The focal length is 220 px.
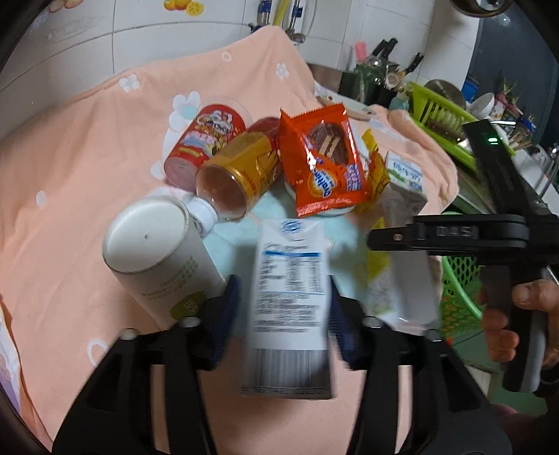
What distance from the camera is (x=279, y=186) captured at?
0.265 m

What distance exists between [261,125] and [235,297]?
20.5 cm

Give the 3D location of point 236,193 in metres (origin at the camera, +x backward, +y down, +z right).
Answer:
(-0.183, -0.028, -0.039)

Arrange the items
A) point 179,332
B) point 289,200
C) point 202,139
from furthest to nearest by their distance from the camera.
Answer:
point 289,200
point 202,139
point 179,332

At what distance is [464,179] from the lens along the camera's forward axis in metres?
0.444

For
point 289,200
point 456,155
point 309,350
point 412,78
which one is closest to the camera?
point 309,350

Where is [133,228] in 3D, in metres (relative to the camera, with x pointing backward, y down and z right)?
(-0.090, 0.001, -0.074)

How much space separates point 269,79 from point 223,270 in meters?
0.452

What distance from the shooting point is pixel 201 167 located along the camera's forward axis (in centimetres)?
18.3

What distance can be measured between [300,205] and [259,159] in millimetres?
60

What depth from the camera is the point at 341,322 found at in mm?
80

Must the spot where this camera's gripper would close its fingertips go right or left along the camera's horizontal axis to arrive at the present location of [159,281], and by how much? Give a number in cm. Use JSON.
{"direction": "left", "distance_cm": 5.4}

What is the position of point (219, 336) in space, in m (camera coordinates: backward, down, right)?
(-0.072, 0.042, -0.023)

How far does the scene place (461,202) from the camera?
14.85 inches

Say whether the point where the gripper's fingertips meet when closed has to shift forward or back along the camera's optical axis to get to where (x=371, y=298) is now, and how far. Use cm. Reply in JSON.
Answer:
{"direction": "forward", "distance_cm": 3.4}

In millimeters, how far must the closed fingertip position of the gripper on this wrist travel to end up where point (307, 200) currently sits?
102

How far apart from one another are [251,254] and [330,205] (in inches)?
3.63

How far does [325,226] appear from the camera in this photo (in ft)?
0.759

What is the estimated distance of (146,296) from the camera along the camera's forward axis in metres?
0.085

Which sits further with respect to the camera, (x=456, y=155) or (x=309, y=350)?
(x=456, y=155)

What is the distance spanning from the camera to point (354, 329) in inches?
2.92

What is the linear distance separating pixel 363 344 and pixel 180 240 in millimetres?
85

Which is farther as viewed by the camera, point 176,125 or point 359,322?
point 176,125

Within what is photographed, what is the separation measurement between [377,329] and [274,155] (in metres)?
0.188

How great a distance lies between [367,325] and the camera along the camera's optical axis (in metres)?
0.073

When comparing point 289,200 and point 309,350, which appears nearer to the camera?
point 309,350

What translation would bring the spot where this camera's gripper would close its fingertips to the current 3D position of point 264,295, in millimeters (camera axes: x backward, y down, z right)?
(22, 1, -8)
